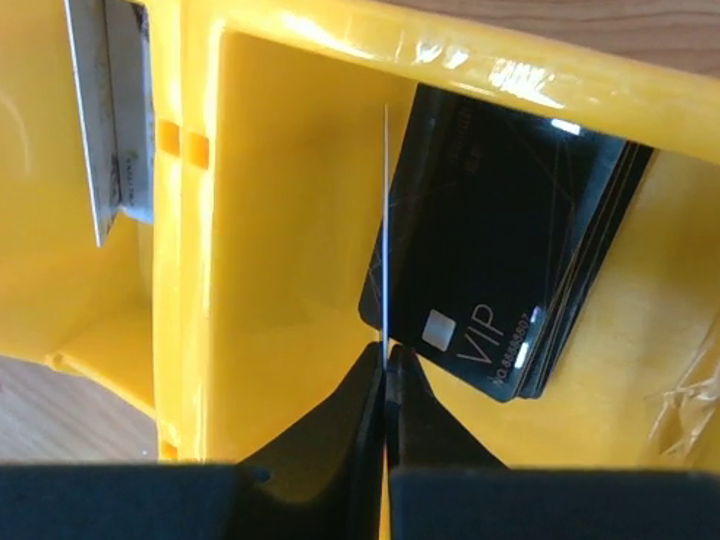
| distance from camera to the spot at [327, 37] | 4.1 in. |
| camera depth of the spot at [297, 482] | 2.9 in. |
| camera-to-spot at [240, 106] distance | 5.0 in. |
